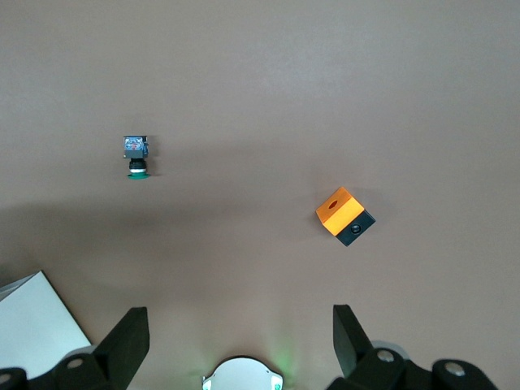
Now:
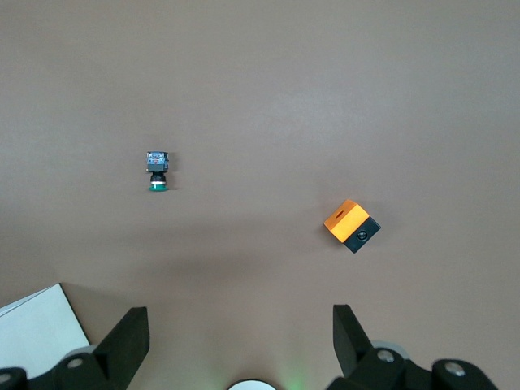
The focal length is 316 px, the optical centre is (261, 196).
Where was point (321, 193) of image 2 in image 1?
[314, 180]
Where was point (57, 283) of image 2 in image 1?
[39, 271]
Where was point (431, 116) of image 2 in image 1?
[439, 97]
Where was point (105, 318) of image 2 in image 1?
[93, 303]
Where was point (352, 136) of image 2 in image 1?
[350, 119]
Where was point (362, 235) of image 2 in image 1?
[356, 228]
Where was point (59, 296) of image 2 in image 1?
[43, 283]
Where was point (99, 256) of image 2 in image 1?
[81, 244]
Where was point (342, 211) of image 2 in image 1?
[336, 201]
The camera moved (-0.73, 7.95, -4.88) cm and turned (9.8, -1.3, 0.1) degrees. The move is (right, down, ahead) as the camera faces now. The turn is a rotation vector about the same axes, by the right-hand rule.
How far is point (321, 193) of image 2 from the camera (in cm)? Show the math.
In image 1: (314, 180)
Lens distortion: small
Corrected for the turn = (314, 180) rotated by (-9.8, 1.3, -0.1) degrees = (322, 234)
Parallax in y = 234 − 193 = 41 px
Pixels from centre = 234 − 196 = 38 px
Depth = (focal length × move down − pixels from centre × move ahead) ÷ parallax = (316 × 7.95 − 38 × (-4.88)) ÷ 41 = (2512.2 − (-185.44)) ÷ 41 = 2697.64 ÷ 41 = 65.8 cm
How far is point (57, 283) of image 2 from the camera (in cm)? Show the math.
In image 1: (39, 271)
Lens distortion: small
Corrected for the turn = (39, 271) rotated by (-9.8, 1.3, -0.1) degrees = (37, 330)
Parallax in y = 330 − 283 = 47 px
Pixels from centre = 330 − 196 = 134 px
Depth = (focal length × move down − pixels from centre × move ahead) ÷ parallax = (316 × 7.95 − 134 × (-4.88)) ÷ 47 = (2512.2 − (-653.92)) ÷ 47 = 3166.12 ÷ 47 = 67.4 cm
